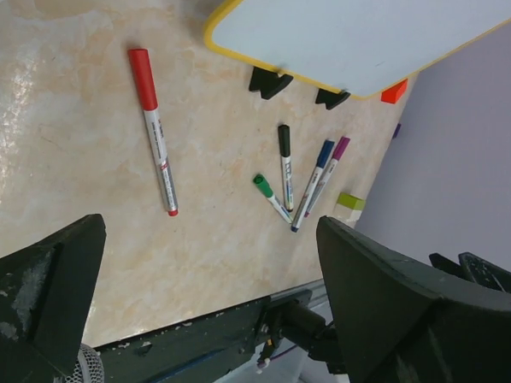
Q: To put a marker next to the black clip near (268,83) on the side farthest from the red cap near (137,54), should it go on the left or right of the black clip near (268,83) in the photo?
a) right b) left
A: a
Q: To crop the black clip near (268,83) out of this picture while leaving the red cap near (137,54) in, which edge, right or left, should the crop come from?
a) left b) right
A: b
